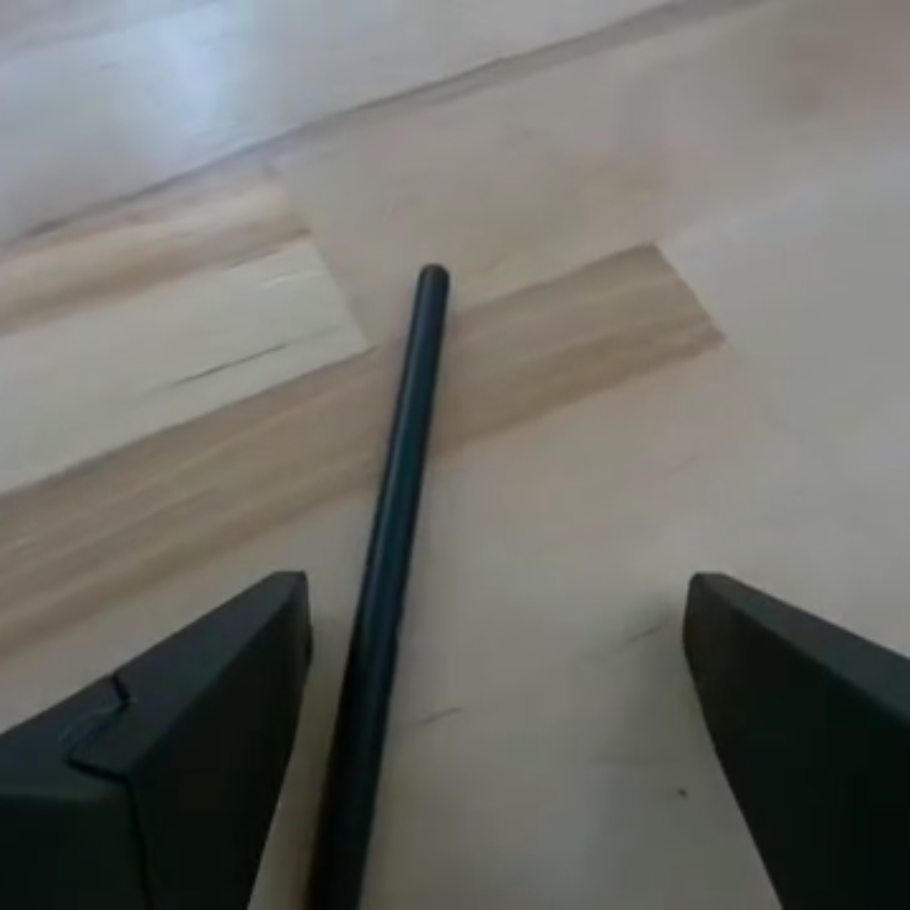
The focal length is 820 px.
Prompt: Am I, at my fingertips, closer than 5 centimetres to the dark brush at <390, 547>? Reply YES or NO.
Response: YES

